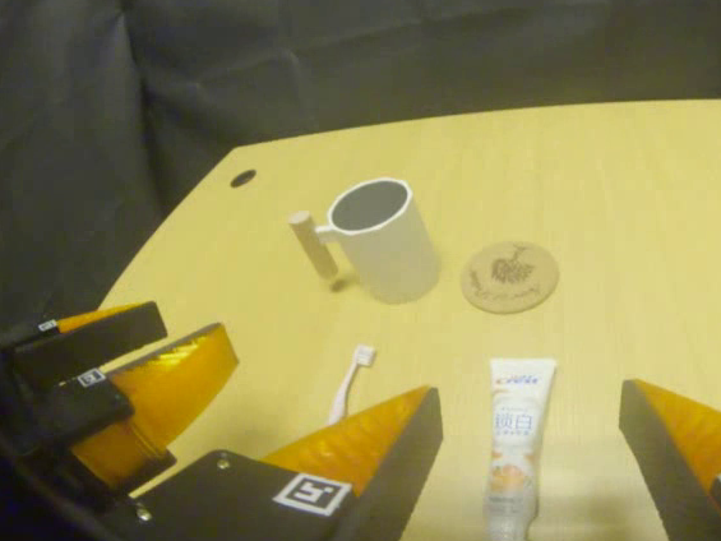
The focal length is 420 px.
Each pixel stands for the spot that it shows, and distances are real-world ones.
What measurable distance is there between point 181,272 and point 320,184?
241 millimetres

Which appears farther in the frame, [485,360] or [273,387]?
[273,387]

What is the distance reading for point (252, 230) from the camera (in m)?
0.549

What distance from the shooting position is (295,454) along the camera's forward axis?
0.109 m

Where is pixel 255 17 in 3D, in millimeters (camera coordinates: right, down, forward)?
(-259, -534, 674)

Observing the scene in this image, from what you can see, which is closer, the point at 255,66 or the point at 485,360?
the point at 485,360

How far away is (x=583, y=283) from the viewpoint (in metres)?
0.295

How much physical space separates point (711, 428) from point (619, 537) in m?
0.143

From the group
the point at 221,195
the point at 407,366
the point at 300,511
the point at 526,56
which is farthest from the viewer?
the point at 221,195

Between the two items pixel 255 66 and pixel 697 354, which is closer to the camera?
pixel 697 354

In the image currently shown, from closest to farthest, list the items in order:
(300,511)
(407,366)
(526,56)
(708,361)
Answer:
1. (300,511)
2. (708,361)
3. (407,366)
4. (526,56)

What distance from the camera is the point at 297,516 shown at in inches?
2.82

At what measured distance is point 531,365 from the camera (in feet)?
0.845

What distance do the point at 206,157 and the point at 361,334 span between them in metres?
0.841

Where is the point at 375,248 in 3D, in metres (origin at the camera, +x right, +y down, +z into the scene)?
(0.012, -0.019, 0.319)

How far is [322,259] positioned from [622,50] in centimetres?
55.3

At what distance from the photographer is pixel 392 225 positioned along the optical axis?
0.999 feet

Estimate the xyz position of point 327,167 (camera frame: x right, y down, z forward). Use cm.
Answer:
(-5.6, -17.3, 62.3)

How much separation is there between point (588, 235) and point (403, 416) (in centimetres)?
29.1

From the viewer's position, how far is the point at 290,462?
104 millimetres

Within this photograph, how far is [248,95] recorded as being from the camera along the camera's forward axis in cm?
80.8

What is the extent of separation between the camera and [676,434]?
83mm

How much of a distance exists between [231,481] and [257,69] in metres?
0.863
